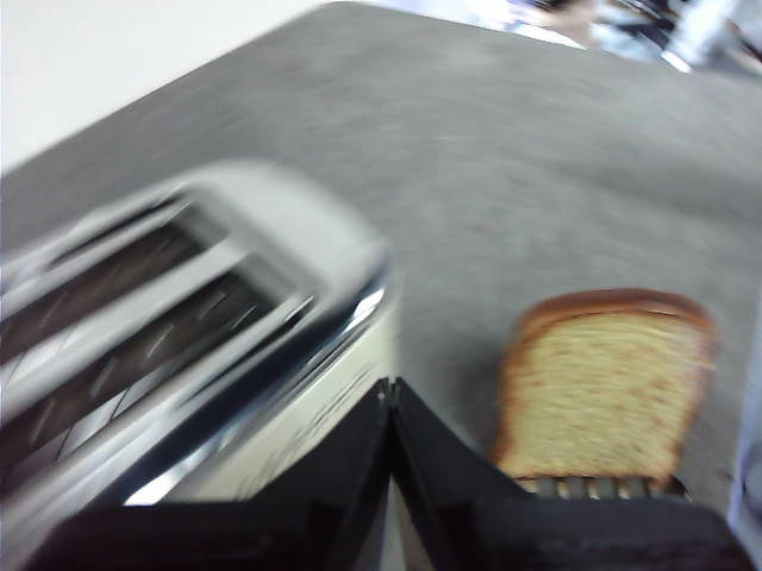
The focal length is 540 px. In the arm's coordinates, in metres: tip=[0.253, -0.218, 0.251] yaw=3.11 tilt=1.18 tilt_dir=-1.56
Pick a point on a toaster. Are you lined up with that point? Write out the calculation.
Toaster: at (179, 322)
Spot straight below the gripper: below the picture
Gap right in the picture ~ -0.090 m
Gap up in the picture ~ 0.072 m
Picture right, in the arm's axes = (cos(yaw), sin(yaw)) = (cos(3.11), sin(3.11)) = (-1.000, 0.032)
Picture up, in the arm's axes = (-sin(yaw), cos(yaw)) = (-0.032, -1.000)
Move = gap right * picture right + gap up * picture up = -0.090 * (-1.000, 0.032) + 0.072 * (-0.032, -1.000) = (0.088, -0.075) m
Goal = tip + move = (0.253, -0.218) + (0.088, -0.075) = (0.341, -0.293) m
Length of the move = sqrt(0.088**2 + (-0.075)**2) = 0.116 m
Lined up (within 0.02 m)? 0.116 >= 0.02, so no
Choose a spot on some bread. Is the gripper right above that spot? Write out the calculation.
Bread: at (606, 387)
Spot straight below the gripper: below the picture
Gap right in the picture ~ 0.106 m
Gap up in the picture ~ 0.105 m
Picture right, in the arm's axes = (cos(yaw), sin(yaw)) = (cos(3.11), sin(3.11)) = (-1.000, 0.032)
Picture up, in the arm's axes = (-sin(yaw), cos(yaw)) = (-0.032, -1.000)
Move = gap right * picture right + gap up * picture up = 0.106 * (-1.000, 0.032) + 0.105 * (-0.032, -1.000) = (-0.109, -0.102) m
Goal = tip + move = (0.253, -0.218) + (-0.109, -0.102) = (0.144, -0.320) m
Length of the move = sqrt((-0.109)**2 + (-0.102)**2) = 0.149 m
Lined up (within 0.02 m)? 0.149 >= 0.02, so no
